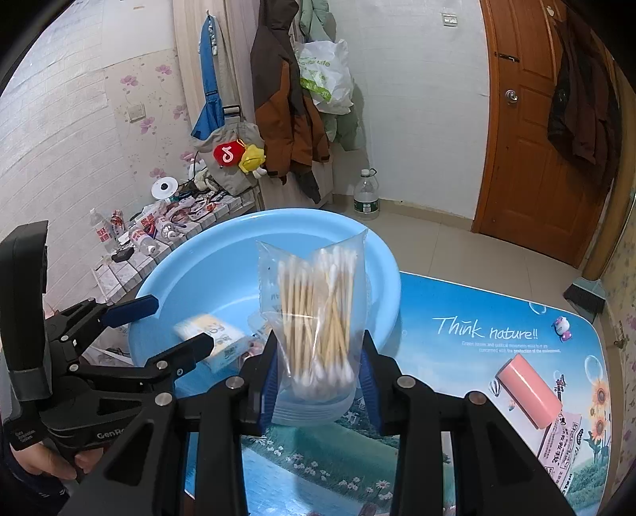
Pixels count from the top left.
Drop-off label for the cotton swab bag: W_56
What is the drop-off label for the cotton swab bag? W_56
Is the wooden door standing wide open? No, the wooden door is shut.
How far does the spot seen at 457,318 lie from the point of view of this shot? 258 millimeters
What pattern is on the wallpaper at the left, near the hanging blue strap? Pinkish-purple flowers
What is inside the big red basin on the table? The basin is blue; it holds a small white-and-blue packet.
